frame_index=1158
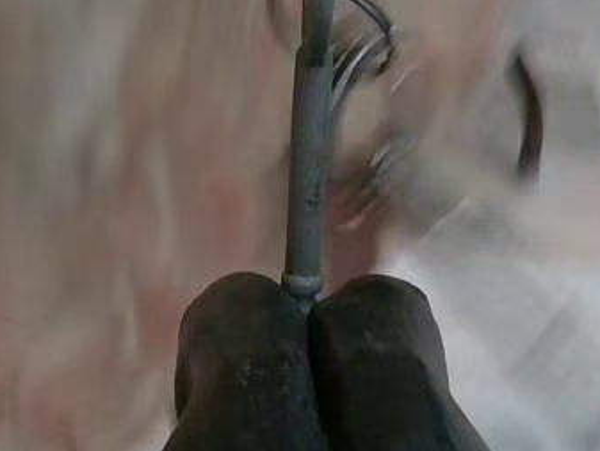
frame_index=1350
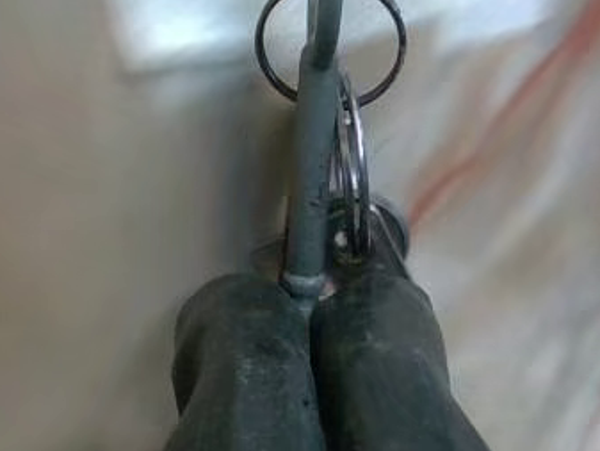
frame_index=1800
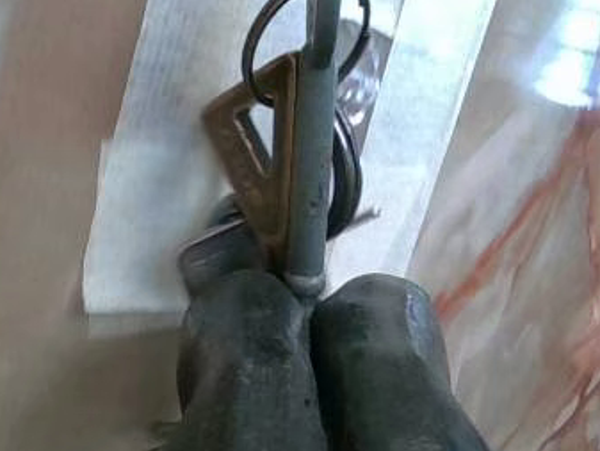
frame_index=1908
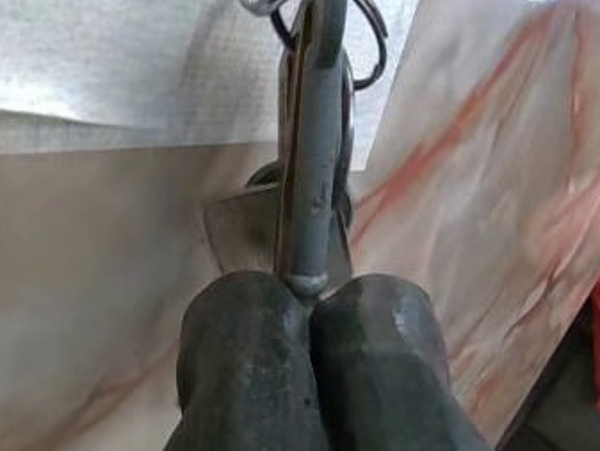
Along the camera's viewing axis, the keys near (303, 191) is 10.7 cm out.
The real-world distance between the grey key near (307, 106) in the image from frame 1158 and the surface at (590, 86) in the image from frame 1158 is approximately 83.7 cm.
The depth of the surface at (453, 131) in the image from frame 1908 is 20.3 cm.
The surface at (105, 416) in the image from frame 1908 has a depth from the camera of 14.2 cm.
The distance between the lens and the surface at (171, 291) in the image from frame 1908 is 13.7 cm.
